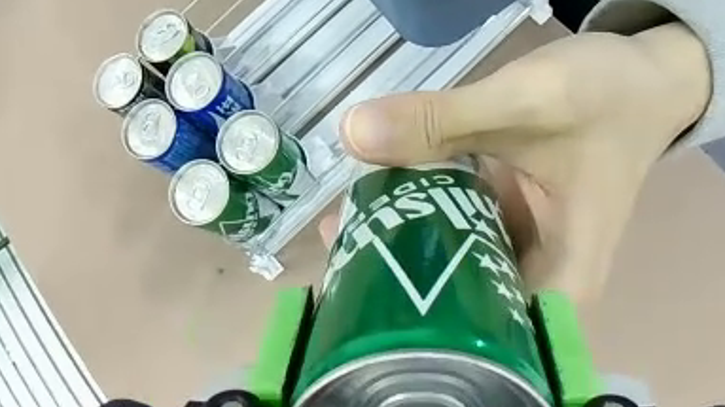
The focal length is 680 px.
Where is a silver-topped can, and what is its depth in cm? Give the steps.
Position in the image: (207, 197)
Endpoints: (205, 227), (236, 180)
Span in the image = √((236 - 205)² + (227 - 180)²) = 56 px
Actual span ≈ 4.4 cm
Depth = focal length · actual span / span in the image = 680 · 4.4 / 56 = 53.4 cm
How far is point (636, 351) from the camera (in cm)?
56.3
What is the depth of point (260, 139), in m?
0.520
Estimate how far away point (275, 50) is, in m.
0.691
